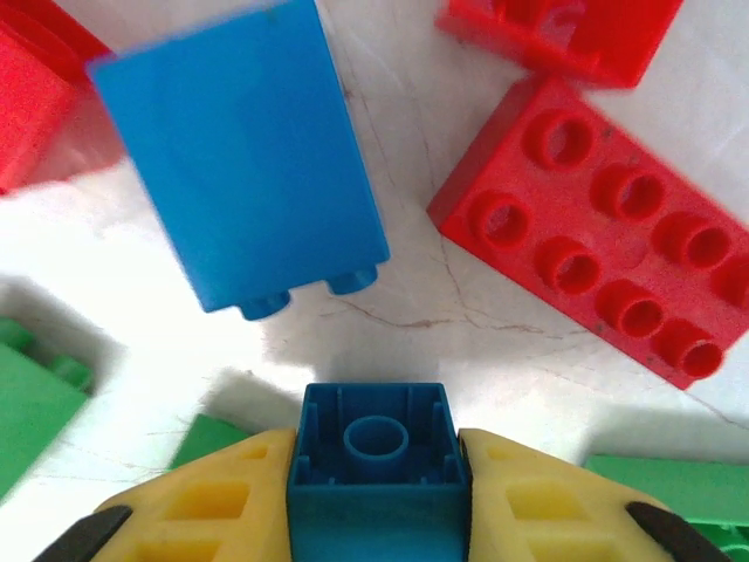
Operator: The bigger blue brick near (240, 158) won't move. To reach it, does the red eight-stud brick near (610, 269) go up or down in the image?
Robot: up
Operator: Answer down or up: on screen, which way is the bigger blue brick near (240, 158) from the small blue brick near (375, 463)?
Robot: up
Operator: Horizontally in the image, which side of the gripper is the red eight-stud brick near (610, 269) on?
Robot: right
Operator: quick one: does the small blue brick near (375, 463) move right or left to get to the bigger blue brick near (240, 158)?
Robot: left
